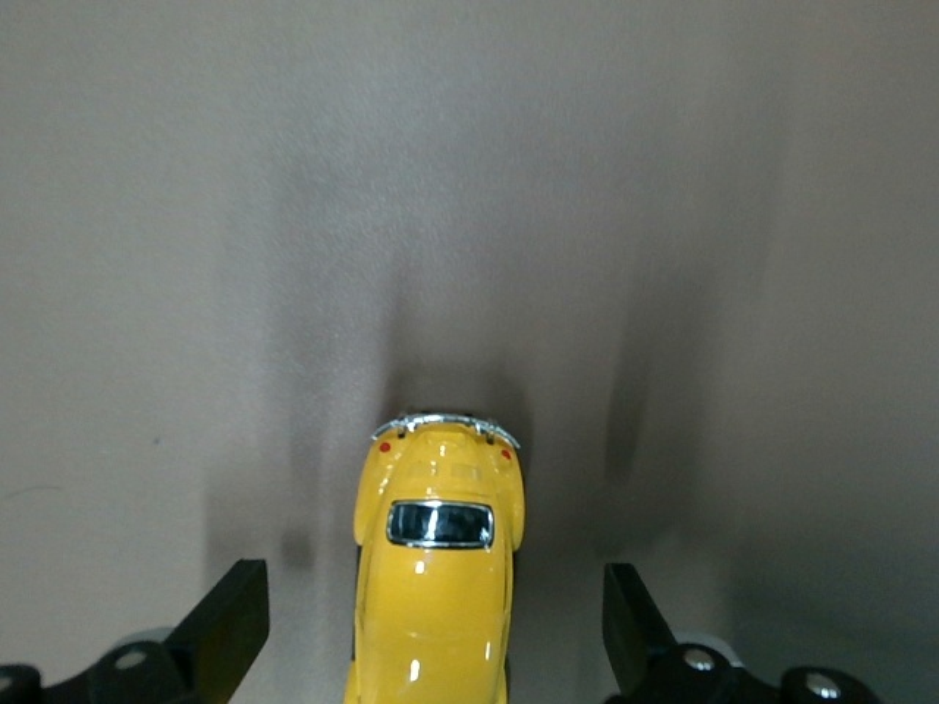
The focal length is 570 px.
1. What's the distance from my viewpoint to the yellow beetle car?
12.8 cm from the camera.
